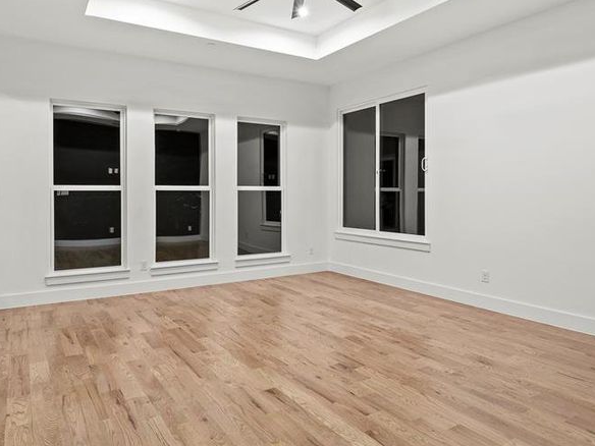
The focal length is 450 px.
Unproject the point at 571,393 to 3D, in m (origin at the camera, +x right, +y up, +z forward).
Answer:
(1.61, -1.00, 2.83)

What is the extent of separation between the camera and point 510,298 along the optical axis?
4538 mm

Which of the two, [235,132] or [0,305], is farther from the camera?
[235,132]

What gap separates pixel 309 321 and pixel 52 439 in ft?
8.02

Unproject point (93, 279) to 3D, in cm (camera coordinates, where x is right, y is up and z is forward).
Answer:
(-230, -63, 492)

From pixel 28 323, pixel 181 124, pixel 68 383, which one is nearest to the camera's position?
pixel 68 383

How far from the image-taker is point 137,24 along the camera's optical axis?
4.12m

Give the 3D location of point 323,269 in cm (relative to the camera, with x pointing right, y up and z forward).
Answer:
(37, -68, 684)

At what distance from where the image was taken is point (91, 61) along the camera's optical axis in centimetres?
481

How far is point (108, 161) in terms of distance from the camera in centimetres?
513

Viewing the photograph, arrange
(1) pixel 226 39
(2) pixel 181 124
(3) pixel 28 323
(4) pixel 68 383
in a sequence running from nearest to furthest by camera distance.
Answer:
1. (4) pixel 68 383
2. (3) pixel 28 323
3. (1) pixel 226 39
4. (2) pixel 181 124

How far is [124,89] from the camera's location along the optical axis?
16.5ft

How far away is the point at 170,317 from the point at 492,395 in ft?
9.14

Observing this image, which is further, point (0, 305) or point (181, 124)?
point (181, 124)

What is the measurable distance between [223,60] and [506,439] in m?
4.67

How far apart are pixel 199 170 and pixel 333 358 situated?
3.45 metres

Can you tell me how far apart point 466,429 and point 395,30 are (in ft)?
11.8

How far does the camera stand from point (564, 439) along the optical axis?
232 centimetres

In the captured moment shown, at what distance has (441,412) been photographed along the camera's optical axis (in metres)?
2.54

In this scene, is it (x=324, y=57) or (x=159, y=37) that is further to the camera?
(x=324, y=57)

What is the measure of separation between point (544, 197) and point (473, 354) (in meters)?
1.75

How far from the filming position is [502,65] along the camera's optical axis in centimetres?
450

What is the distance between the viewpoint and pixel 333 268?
6794 mm
